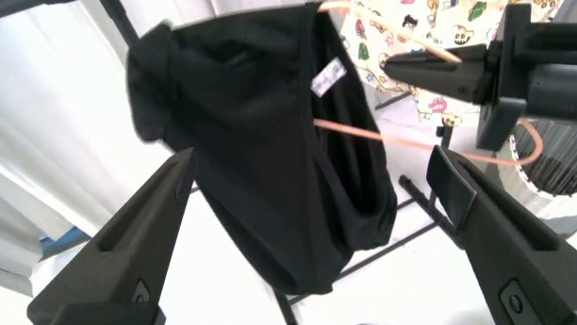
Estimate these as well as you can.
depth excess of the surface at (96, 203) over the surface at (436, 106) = 63 cm
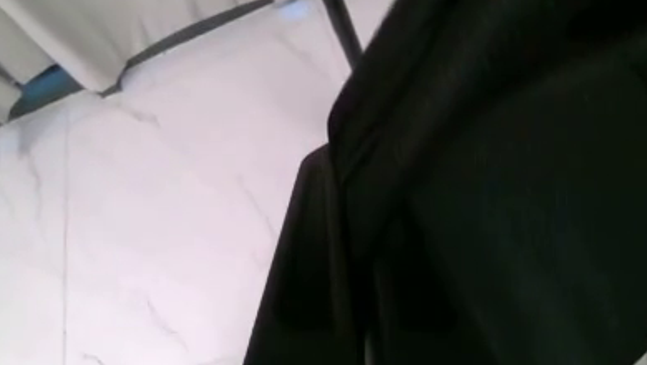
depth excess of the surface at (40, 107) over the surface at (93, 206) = 23 cm
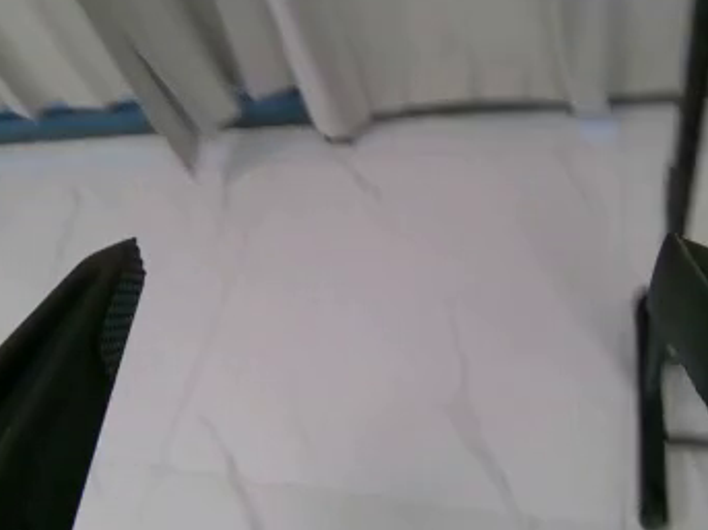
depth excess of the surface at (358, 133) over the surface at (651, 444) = 64 cm
